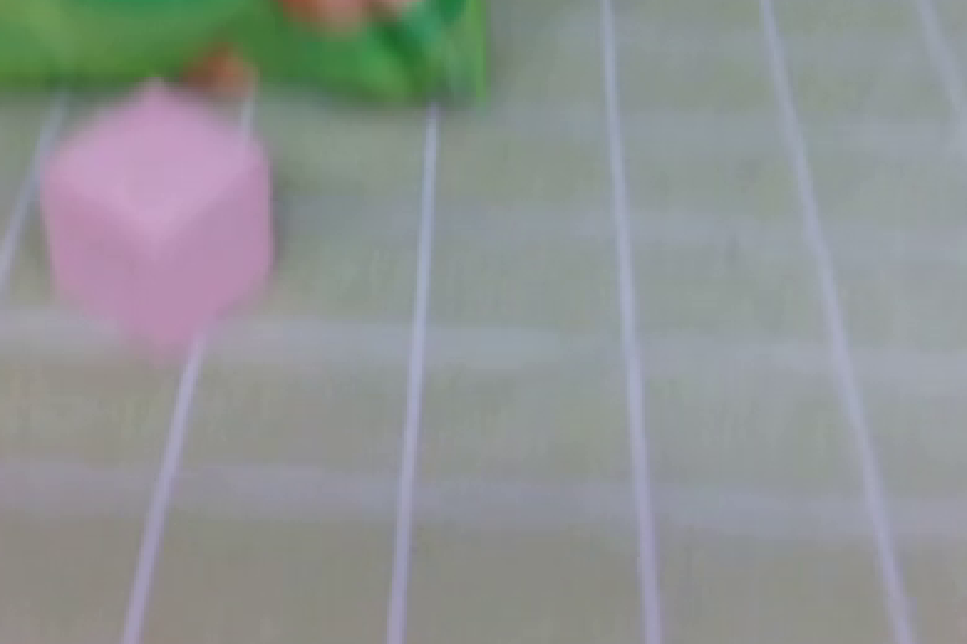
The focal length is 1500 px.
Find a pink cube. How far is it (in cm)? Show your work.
Position in the image: (159, 191)
Edges: (65, 294), (255, 141)
Apparent size = √((255 − 65)² + (294 − 141)²) = 244 px
Actual size ≈ 5.6 cm
Distance = focal length × actual size / apparent size = 1500 × 5.6 / 244 = 34.4 cm
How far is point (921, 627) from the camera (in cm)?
28.9
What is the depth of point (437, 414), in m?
0.32
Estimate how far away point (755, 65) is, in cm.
42.3
